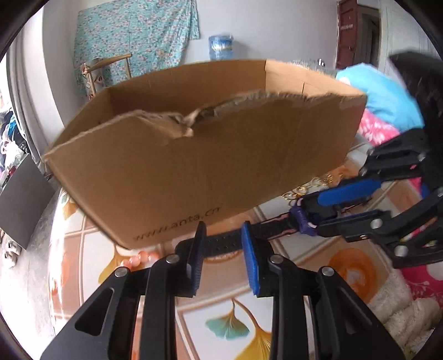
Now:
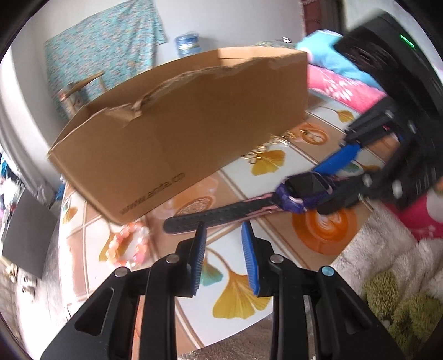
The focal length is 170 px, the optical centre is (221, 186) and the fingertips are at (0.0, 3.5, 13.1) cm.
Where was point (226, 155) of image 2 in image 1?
[266, 191]
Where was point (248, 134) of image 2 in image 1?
[292, 172]
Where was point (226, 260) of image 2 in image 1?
[255, 315]
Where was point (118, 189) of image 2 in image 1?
[136, 213]
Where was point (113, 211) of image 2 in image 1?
[124, 236]
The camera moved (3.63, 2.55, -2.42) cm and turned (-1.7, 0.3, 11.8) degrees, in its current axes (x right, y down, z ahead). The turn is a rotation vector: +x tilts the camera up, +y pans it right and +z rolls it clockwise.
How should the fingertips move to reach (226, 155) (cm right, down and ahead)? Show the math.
In image 1: (266, 191)
Lens distortion: small
Corrected for the turn = (266, 191) rotated by (1.7, -0.3, -11.8) degrees = (265, 177)
Shift in x = 265 - 226 = 39 px
Pixels from centre = 265 - 221 = 44 px
Depth = (focal length * move right - pixels from centre * move ahead) / shift = (170 * 3.63 - 44 * (-2.42)) / 39 = (617.1 - (-106.48)) / 39 = 723.58 / 39 = 18.6 cm
Right of the camera = (x - centre x) * depth / focal length = (226 - 221) * 18.6 / 170 = 0.5 cm
Down from the camera = (y - centre y) * depth / focal length = (155 - 186) * 18.6 / 170 = -3.4 cm
Offset = (right, down, depth) - fingertips = (0.5, -3.4, 18.6) - (0.0, 3.5, 13.1) = (0.5, -6.9, 5.5) cm
Would the fingertips close on that exact spot? no
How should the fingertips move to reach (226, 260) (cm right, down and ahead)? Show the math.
In image 1: (255, 315)
Lens distortion: too large to triangulate
Depth by eye: about 11.7 cm
Right of the camera: about 0.4 cm
Down from the camera: about 5.4 cm
Offset = (right, down, depth) - fingertips = (0.4, 5.4, 11.7) - (0.0, 3.5, 13.1) = (0.4, 1.9, -1.4) cm
Would the fingertips close on that exact spot? maybe
